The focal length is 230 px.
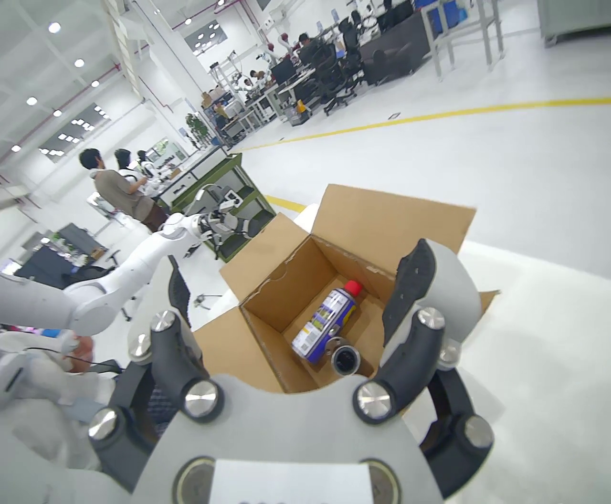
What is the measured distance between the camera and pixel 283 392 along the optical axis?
0.321 metres

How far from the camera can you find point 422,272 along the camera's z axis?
8.4 cm

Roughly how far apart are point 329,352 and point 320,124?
416.3cm

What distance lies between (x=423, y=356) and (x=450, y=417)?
0.020 metres

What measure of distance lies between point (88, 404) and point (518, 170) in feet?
7.510

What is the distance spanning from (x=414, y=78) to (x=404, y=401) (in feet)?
14.031

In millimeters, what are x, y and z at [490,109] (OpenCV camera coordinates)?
(1637, -1138, 1754)

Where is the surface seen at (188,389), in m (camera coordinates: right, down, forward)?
(-0.028, 0.037, 0.057)

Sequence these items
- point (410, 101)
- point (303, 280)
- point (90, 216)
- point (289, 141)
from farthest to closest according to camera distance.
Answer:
point (90, 216) > point (289, 141) > point (410, 101) > point (303, 280)

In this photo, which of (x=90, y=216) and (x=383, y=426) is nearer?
(x=383, y=426)

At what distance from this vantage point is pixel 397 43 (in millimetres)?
3124

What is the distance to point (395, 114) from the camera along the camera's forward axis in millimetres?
2669

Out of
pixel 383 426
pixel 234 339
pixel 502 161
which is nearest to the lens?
pixel 383 426

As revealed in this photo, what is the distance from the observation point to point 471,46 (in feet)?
9.247

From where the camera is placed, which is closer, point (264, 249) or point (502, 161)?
point (264, 249)

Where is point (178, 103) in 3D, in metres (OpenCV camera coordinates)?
(-3.075, -3.712, 5.800)

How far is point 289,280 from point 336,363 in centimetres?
21.4

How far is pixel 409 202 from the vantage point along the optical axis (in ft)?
1.084

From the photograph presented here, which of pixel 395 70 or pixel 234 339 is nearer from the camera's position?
pixel 234 339

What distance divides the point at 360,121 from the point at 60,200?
247.21 inches

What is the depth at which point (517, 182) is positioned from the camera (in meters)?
1.195

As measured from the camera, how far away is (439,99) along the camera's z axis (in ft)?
7.652

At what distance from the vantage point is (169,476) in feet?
0.146
